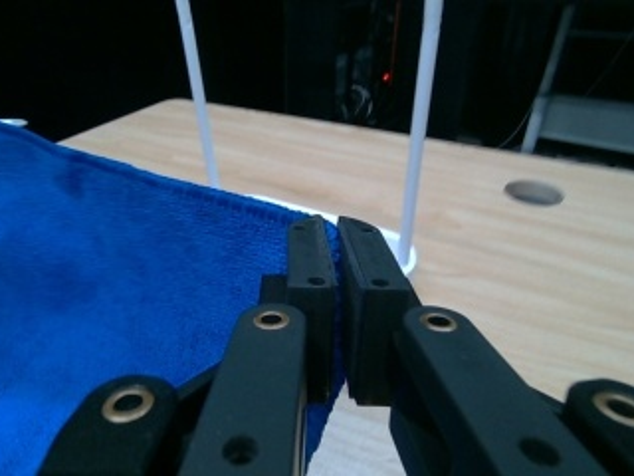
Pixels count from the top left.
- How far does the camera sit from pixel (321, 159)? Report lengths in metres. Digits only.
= 0.479
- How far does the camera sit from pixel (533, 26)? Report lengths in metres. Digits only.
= 1.679
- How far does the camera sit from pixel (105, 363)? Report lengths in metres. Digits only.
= 0.194
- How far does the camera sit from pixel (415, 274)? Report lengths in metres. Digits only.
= 0.311
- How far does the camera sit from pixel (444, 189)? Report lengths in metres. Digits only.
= 0.417
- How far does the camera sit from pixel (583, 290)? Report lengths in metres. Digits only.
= 0.295
